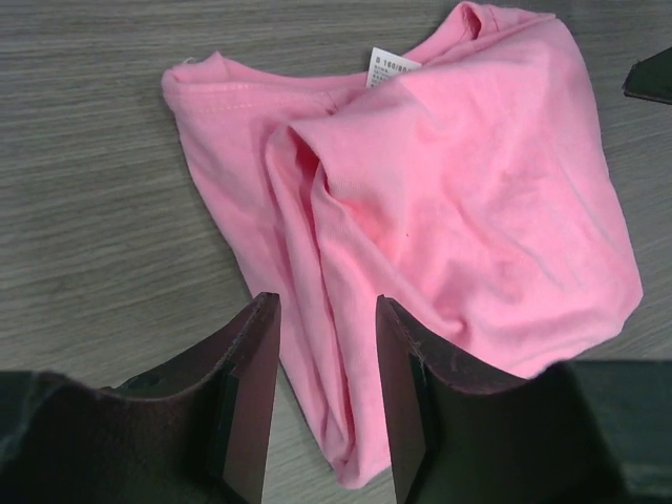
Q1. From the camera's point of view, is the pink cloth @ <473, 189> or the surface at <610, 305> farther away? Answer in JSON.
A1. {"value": "surface at <610, 305>"}

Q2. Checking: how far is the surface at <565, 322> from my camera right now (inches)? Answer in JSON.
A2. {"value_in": 9.4}

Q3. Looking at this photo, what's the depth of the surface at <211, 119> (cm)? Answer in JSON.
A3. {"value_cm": 17.0}

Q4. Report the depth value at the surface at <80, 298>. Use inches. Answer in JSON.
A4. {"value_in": 7.1}

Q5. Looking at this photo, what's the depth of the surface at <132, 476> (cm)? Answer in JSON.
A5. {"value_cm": 4.7}

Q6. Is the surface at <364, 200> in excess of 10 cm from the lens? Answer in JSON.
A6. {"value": true}

